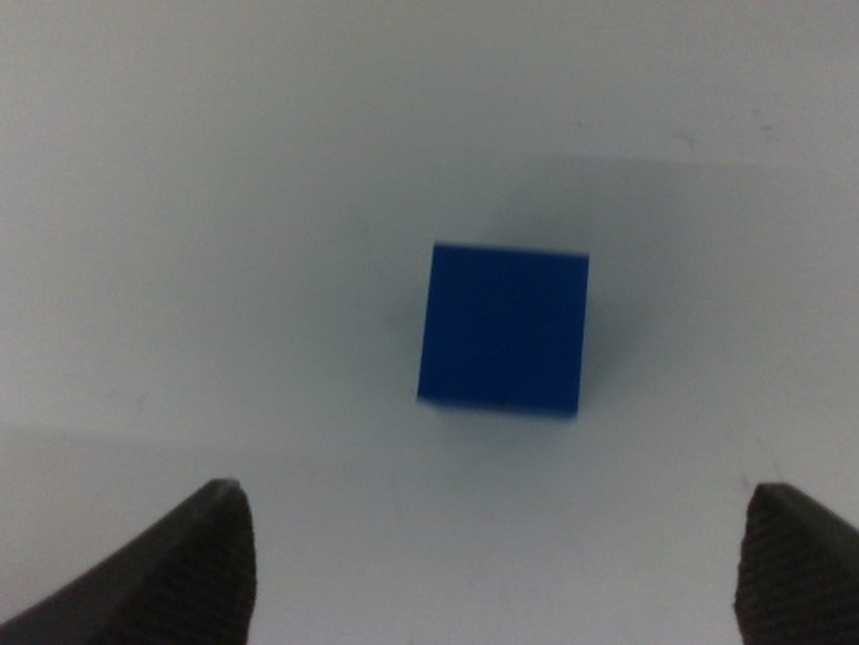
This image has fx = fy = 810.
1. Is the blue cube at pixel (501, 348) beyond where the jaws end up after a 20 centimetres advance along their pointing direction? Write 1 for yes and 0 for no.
0
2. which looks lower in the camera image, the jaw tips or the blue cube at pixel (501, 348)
the jaw tips
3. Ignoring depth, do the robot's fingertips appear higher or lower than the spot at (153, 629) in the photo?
higher
